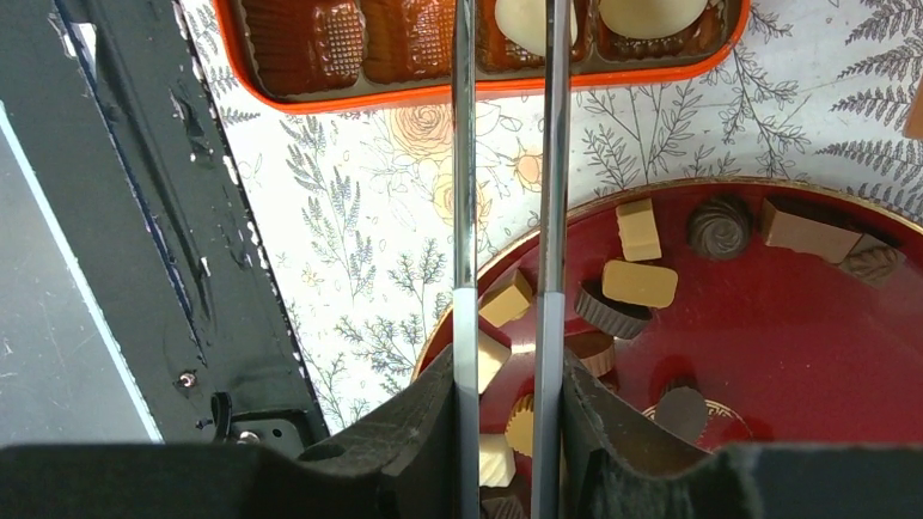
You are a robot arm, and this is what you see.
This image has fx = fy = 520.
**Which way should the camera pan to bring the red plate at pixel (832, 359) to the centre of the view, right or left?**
right

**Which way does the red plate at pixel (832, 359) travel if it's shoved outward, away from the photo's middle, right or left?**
right

